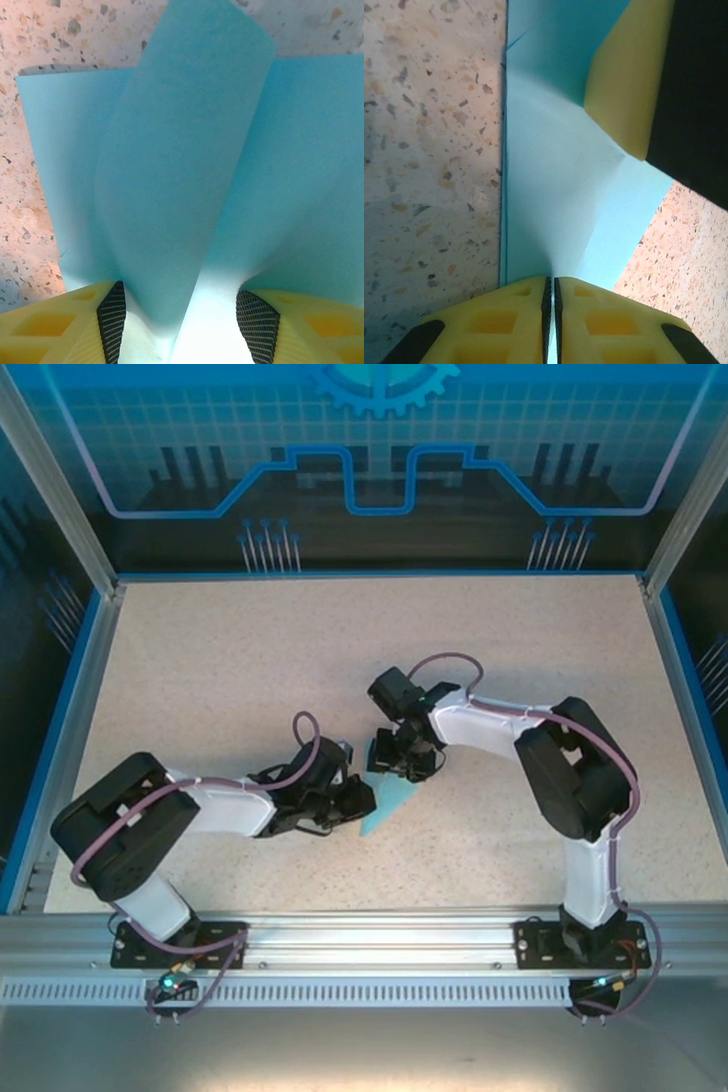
Query: what move, relative to the hand itself, reaches the sheet seen at 548,189
(Unit: m) Leave out the unit. Count right and down and forward as positive.
Result: (-0.001, -0.029, +0.012)
